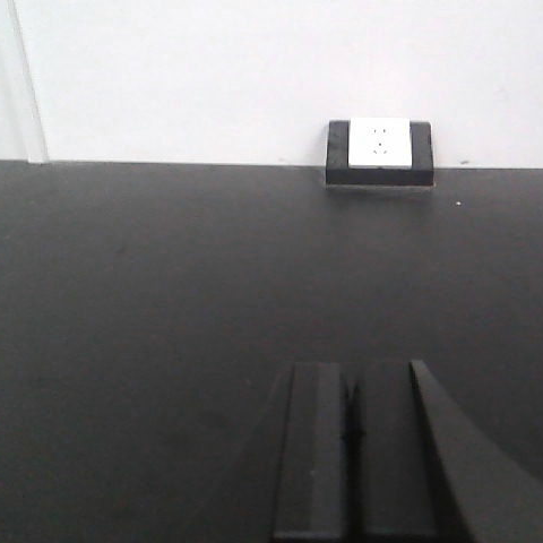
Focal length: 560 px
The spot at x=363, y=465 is 7.2 inches above the table.
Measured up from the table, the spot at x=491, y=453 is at 7.3 inches.
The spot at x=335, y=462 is 7.2 inches above the table.
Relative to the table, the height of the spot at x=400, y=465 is 7.2 inches.
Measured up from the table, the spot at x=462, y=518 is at 7.5 inches.
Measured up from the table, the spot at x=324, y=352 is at 0.0 inches.
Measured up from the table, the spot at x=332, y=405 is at 7.2 inches.
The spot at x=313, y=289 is 0.0 inches above the table.
